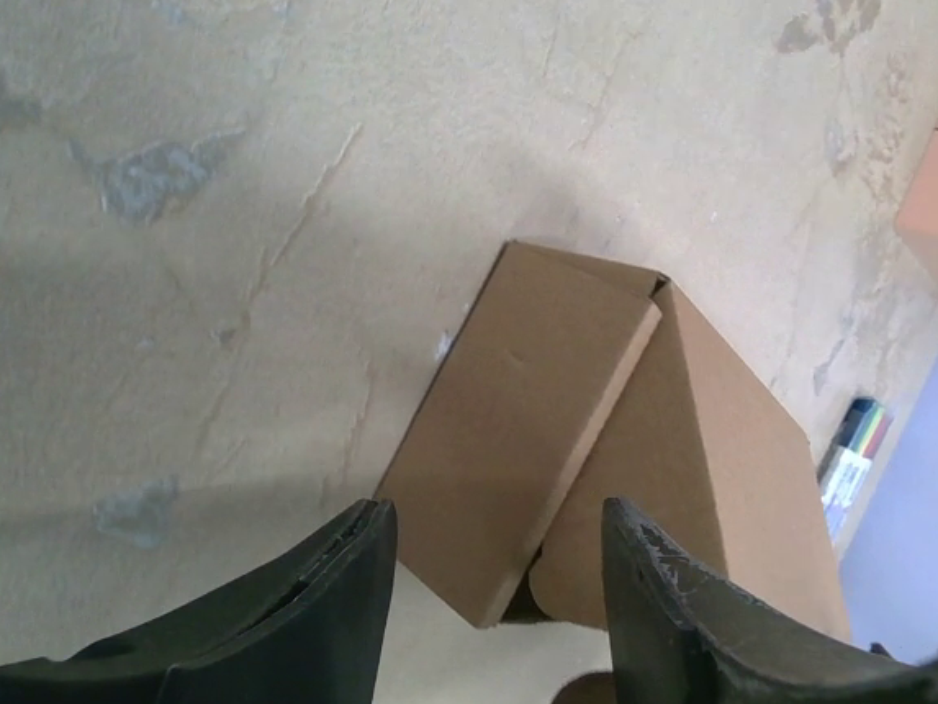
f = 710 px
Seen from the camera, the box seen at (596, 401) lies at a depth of 17.8 cm.
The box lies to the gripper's right.
